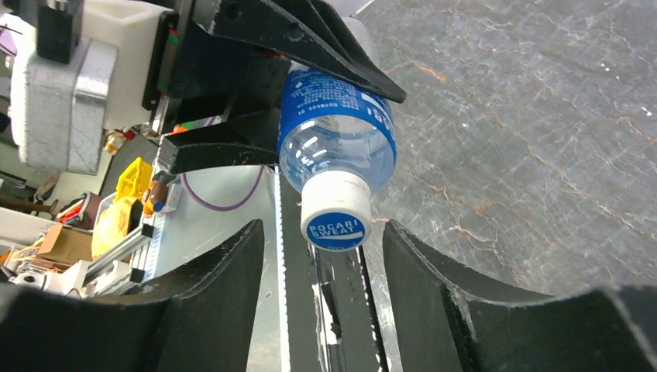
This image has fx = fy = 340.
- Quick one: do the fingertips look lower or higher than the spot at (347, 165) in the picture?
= lower
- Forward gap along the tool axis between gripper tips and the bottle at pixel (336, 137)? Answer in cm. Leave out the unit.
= 3.2
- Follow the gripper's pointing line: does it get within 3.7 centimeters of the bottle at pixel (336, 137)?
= yes
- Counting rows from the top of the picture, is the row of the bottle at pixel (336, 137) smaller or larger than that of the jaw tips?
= smaller
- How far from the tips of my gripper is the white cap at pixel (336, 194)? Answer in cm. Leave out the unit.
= 2.3
